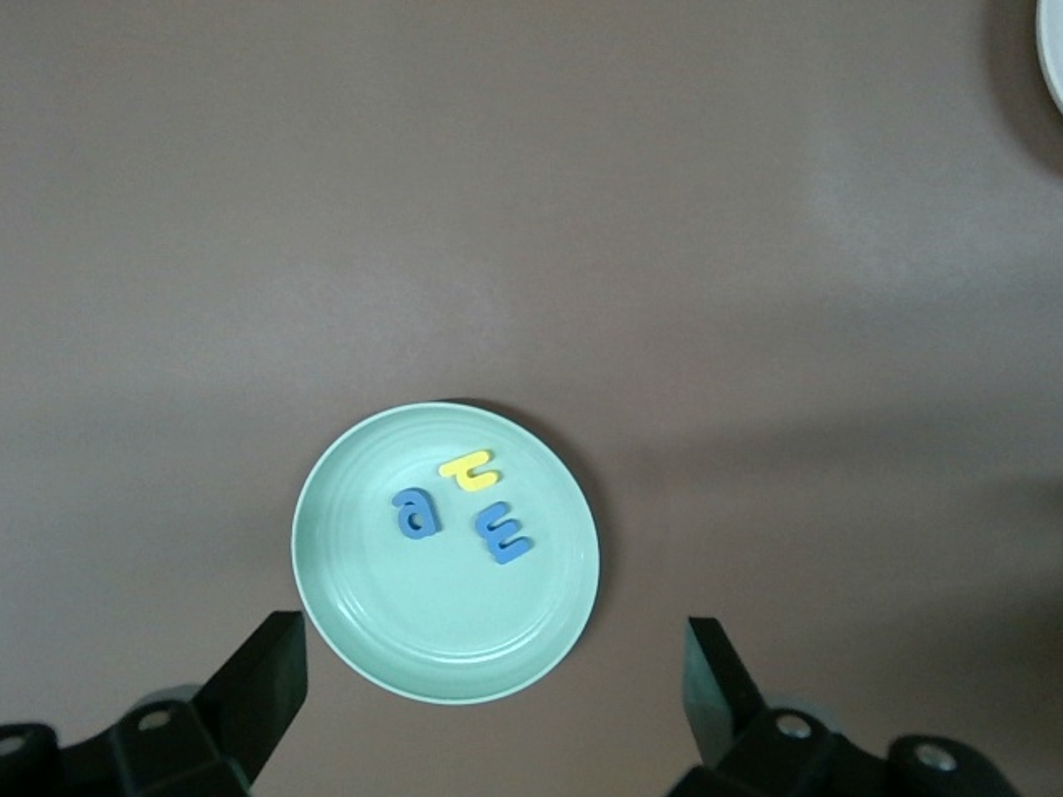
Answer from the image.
the green plate_width	19.7 cm.
range to the green plate	43.5 cm.
